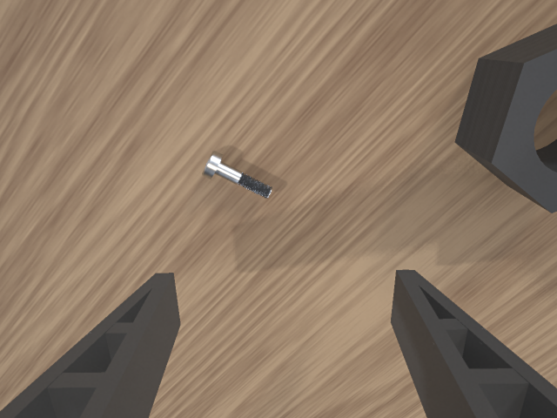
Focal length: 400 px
Q1. Estimate, in the real 3D scene, the distance from the bolt seen at [234, 175] to the spot at pixel [284, 330]. Reply in plain English.
A1. Taking depth into account, the bolt seen at [234, 175] and the spot at pixel [284, 330] are 60 mm apart.

Q2. Estimate, in the real 3D scene, the distance from the spot at pixel [137, 241] to the spot at pixel [76, 89]. Reply in plain English.
A2. Taking depth into account, the spot at pixel [137, 241] and the spot at pixel [76, 89] are 46 mm apart.

Q3. Estimate, in the real 3D scene, the distance from the spot at pixel [381, 297] to the spot at pixel [239, 252]. Reply in plain English.
A3. Taking depth into account, the spot at pixel [381, 297] and the spot at pixel [239, 252] are 50 mm apart.

Q4. Estimate, in the real 3D scene, the distance from the spot at pixel [30, 335] to the spot at pixel [2, 247]. Reply in plain English.
A4. Taking depth into account, the spot at pixel [30, 335] and the spot at pixel [2, 247] are 34 mm apart.

Q5. How far back from the lens is the bolt seen at [234, 175]? Reply in plain English.
A5. The camera is separated from the bolt seen at [234, 175] by 109 mm.

Q6. What's the depth to the spot at pixel [2, 247]? Reply in plain English.
A6. Relative to the camera, the spot at pixel [2, 247] sits at a depth of 122 mm.

Q7. Guess how far the spot at pixel [137, 241] is from the lens. Reply in plain English.
A7. In this image, the depth of the spot at pixel [137, 241] is roughly 122 mm.

Q8. What's the camera depth reading for the spot at pixel [381, 297]? Reply in plain English.
A8. Seen from the camera, the spot at pixel [381, 297] lies at a depth of 133 mm.

